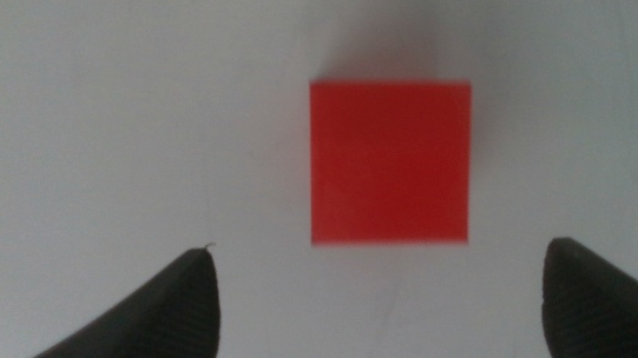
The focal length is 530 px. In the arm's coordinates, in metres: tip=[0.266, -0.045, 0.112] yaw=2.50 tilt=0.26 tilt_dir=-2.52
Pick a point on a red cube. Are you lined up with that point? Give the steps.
Red cube: at (390, 161)
Where the gripper would land: (368, 222)
Error right in the image ≈ 0.008 m
Error up in the image ≈ 0.018 m
Image right, in the arm's axes = (cos(yaw), sin(yaw)) = (cos(2.50), sin(2.50)) = (-0.801, 0.598)
Image up, in the arm's axes = (-sin(yaw), cos(yaw)) = (-0.598, -0.801)
Move = error right × image right + error up × image up = 0.008 × (-0.801, 0.598) + 0.018 × (-0.598, -0.801) = (-0.017, -0.010) m
Target = tip + move = (0.266, -0.045) + (-0.017, -0.010) = (0.249, -0.055) m
Length of the move = √((-0.017)² + (-0.010)²) = 0.01972 m
Lined up (within 0.02 m)? 0.01972 < 0.02, so yes
